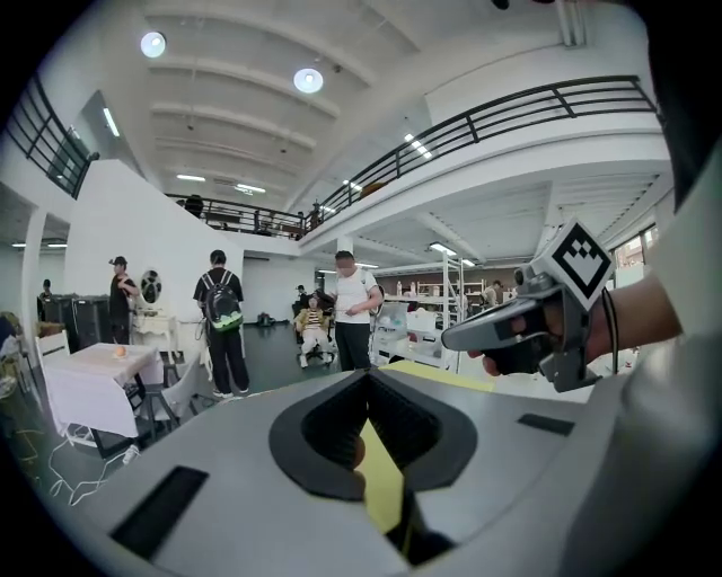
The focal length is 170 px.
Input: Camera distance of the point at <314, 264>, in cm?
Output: 657.8 cm
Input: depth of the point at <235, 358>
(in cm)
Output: 165.7 cm
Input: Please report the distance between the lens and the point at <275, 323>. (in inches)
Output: 221.4 in
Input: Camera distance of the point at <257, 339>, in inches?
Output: 148.2 in
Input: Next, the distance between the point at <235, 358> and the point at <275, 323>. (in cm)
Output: 431.7 cm
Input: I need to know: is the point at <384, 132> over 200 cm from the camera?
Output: yes
